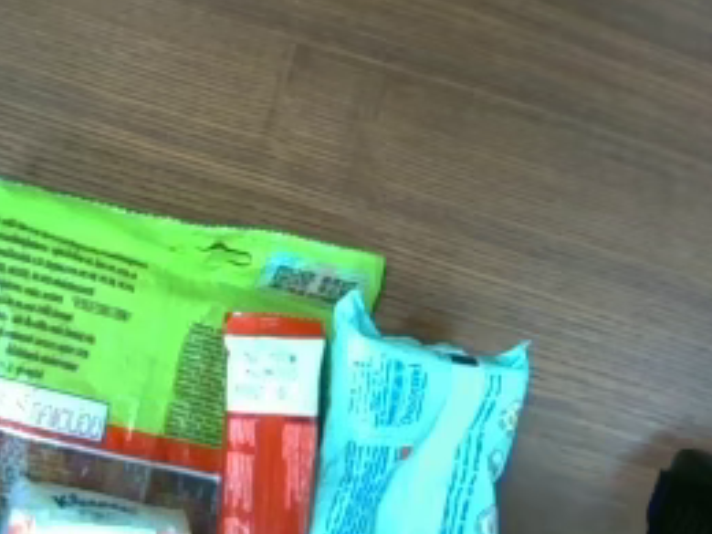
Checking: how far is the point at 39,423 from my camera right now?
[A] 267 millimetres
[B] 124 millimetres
[A] 267 millimetres
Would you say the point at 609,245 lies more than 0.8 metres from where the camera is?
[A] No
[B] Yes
[A] No
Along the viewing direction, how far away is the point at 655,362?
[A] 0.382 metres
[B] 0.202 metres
[A] 0.382 metres
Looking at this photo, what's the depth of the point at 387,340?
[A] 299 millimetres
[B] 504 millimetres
[A] 299 millimetres
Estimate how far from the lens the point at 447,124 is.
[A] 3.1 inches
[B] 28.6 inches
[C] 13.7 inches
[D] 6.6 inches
[C] 13.7 inches
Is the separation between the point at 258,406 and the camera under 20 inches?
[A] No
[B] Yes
[B] Yes
